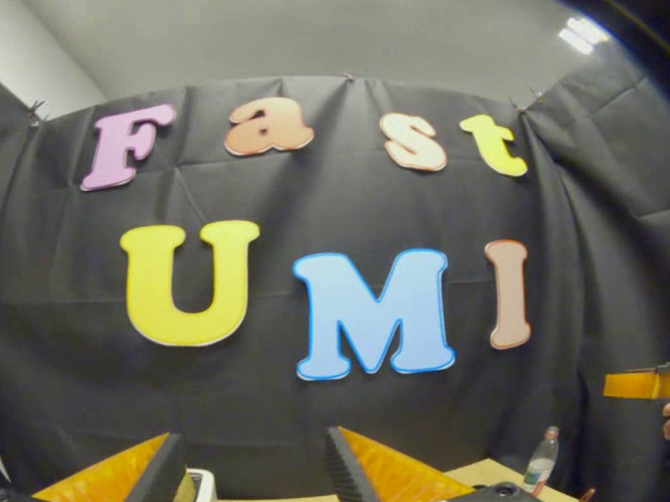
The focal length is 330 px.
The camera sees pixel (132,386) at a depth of 58 centimeters.
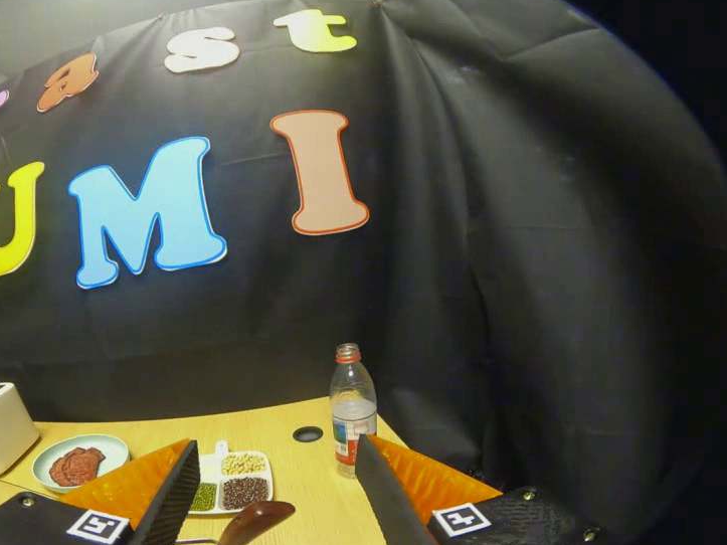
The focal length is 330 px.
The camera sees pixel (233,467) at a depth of 39 centimeters.
